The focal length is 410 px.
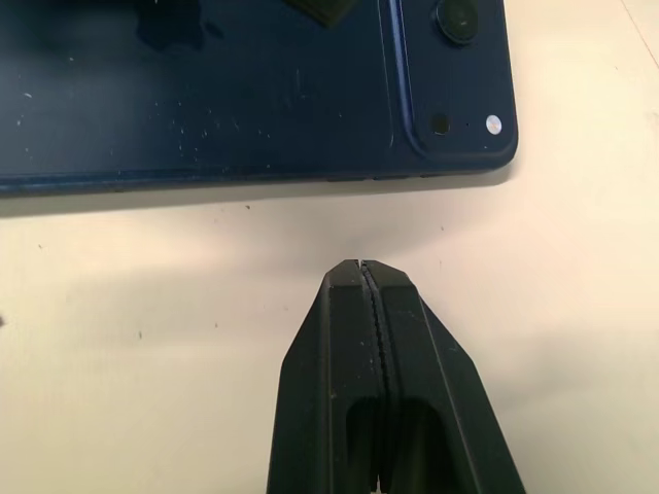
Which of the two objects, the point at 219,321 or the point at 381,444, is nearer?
the point at 381,444

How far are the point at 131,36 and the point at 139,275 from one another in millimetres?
58

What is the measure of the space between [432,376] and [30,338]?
0.293ft

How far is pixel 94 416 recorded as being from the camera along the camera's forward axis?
0.093 meters

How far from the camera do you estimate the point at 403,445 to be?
0.060m

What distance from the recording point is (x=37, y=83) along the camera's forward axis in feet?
0.300

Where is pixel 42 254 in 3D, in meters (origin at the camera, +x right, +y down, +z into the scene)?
(-0.066, 0.002, 0.094)

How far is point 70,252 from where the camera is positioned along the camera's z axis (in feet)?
0.314

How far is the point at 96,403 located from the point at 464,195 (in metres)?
0.120

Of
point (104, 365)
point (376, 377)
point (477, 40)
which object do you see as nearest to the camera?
point (376, 377)

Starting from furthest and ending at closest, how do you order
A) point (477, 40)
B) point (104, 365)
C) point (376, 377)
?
point (477, 40), point (104, 365), point (376, 377)

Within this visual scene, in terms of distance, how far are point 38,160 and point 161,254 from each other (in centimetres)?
3.4

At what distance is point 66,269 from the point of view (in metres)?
0.095

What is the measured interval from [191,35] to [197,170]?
0.034 meters

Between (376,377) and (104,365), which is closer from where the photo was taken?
(376,377)

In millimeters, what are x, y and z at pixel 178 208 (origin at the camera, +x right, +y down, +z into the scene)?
(-37, -10, 104)

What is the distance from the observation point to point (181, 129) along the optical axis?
0.101 m

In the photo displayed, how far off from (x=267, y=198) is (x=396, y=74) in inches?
2.17

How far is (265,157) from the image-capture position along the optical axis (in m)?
0.107

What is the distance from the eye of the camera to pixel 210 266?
10.4cm

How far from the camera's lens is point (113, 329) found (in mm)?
96

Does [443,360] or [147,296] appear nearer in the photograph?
[443,360]

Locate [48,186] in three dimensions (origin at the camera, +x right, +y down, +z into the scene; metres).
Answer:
(-0.064, -0.014, 0.093)
